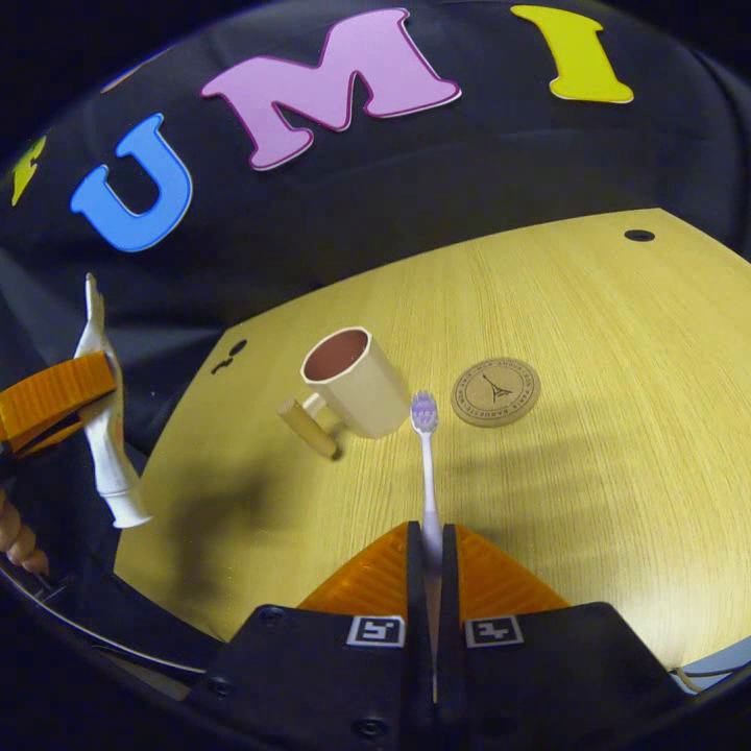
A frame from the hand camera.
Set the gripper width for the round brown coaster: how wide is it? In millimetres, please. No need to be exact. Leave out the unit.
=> 95
